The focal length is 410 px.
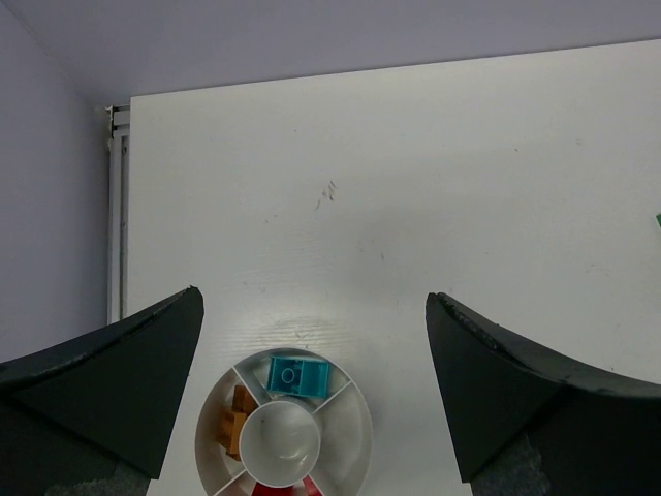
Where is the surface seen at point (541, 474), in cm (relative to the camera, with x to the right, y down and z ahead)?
(3.8, 4.0, 7.2)

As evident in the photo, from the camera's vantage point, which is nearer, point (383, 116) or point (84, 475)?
point (84, 475)

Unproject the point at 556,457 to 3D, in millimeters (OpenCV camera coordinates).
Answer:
(38, 34, 66)

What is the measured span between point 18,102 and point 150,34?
0.154 meters

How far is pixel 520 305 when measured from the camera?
45.3cm

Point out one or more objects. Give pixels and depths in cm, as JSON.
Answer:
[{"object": "orange brick", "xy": [238, 420], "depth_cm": 33.9}, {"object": "cyan brick", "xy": [297, 375], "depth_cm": 37.0}, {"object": "bowl", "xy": [203, 440], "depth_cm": 33.9}]

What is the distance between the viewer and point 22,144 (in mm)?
397

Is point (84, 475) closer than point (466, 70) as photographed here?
Yes

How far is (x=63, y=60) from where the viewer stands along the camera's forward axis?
1.543 feet

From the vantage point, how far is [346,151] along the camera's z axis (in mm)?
510

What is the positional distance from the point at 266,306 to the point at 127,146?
288 millimetres

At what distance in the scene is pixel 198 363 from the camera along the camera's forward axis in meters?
0.437

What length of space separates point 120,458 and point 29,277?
375mm

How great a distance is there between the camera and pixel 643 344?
43.9 cm

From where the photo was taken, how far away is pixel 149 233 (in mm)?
481

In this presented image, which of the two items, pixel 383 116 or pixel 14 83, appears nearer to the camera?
pixel 14 83

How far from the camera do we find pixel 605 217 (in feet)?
1.582

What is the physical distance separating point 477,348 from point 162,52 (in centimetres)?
51.3
